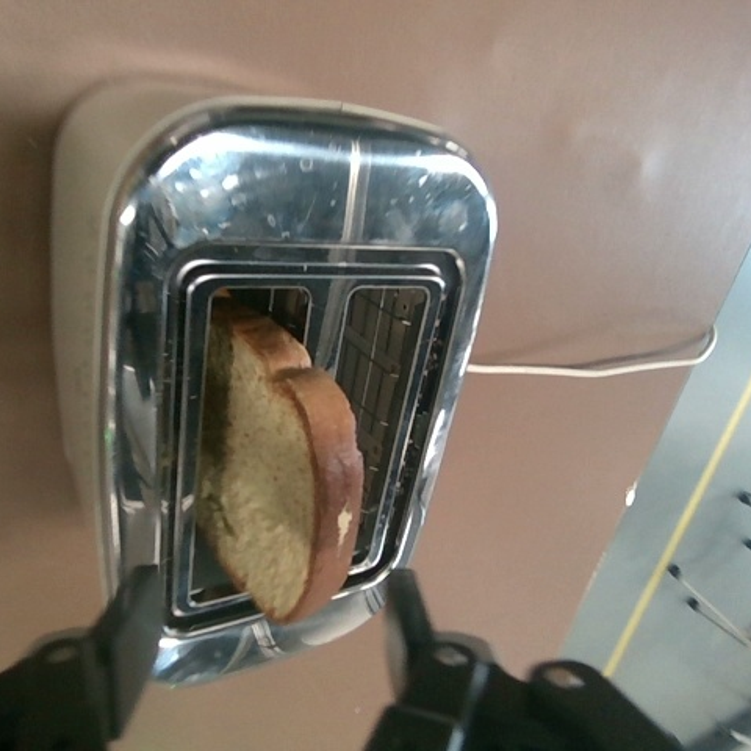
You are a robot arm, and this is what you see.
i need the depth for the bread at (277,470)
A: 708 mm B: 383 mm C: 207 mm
C
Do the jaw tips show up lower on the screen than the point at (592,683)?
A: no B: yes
A
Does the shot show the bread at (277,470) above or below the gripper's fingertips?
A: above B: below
A
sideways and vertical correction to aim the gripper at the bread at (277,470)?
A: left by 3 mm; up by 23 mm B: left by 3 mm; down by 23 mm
A
